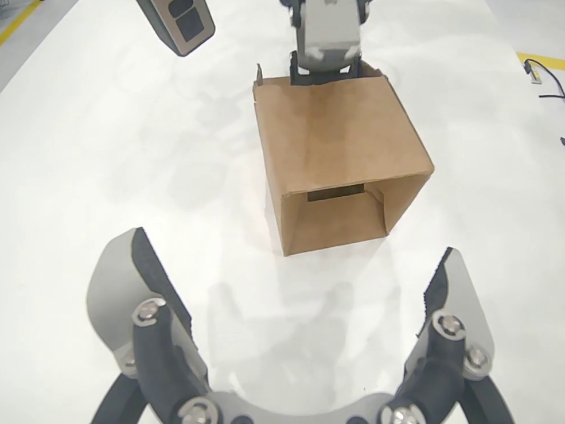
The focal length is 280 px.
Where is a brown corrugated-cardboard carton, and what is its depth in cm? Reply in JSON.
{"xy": [346, 159], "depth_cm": 14.7}
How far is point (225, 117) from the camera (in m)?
0.260
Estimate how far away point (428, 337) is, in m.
0.081
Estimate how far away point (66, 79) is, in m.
0.278
